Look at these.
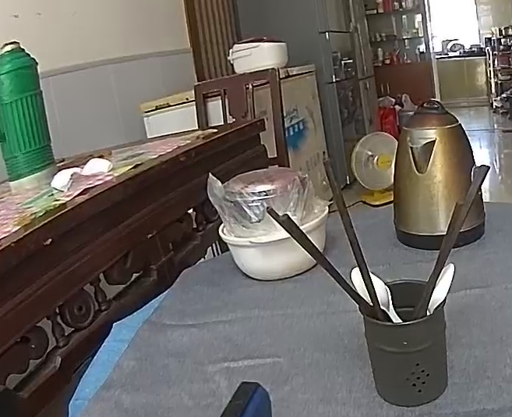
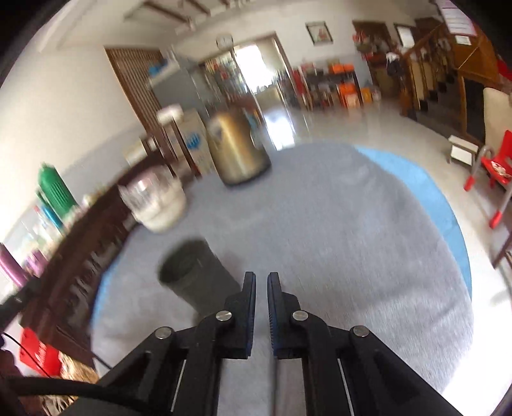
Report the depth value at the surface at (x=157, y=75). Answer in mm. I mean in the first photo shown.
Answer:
The camera is 2502 millimetres from the surface at (x=157, y=75).
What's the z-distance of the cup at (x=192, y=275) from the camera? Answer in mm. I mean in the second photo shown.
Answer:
That's 195 millimetres.
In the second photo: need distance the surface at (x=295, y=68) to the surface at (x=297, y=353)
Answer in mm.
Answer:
The distance is about 4702 millimetres.
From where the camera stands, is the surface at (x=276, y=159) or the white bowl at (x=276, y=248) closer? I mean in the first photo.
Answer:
Should be the white bowl at (x=276, y=248).
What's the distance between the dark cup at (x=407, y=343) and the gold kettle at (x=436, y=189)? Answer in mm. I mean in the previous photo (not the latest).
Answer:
378 millimetres or so.
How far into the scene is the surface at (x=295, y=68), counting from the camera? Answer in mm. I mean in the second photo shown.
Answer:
It's roughly 3202 millimetres from the lens.
